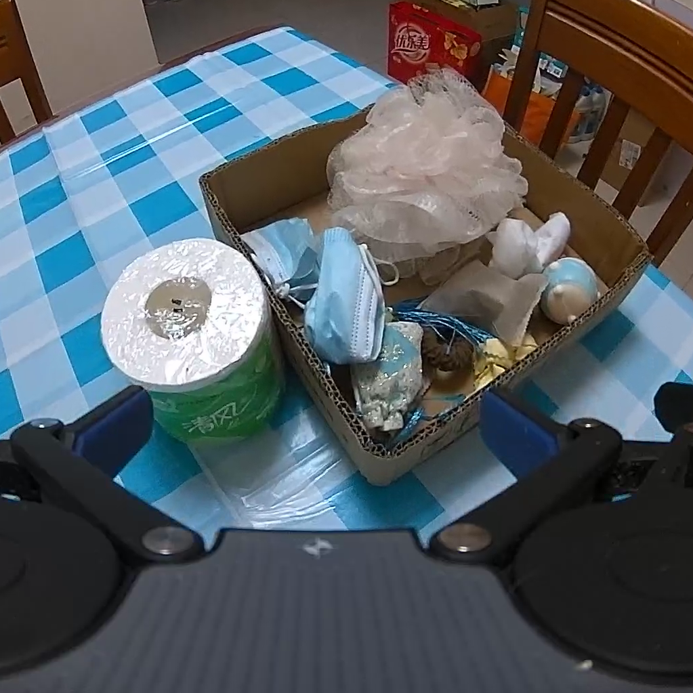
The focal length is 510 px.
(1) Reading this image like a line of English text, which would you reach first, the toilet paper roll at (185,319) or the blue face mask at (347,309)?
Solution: the toilet paper roll
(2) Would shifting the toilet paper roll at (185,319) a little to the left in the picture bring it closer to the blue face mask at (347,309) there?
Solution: no
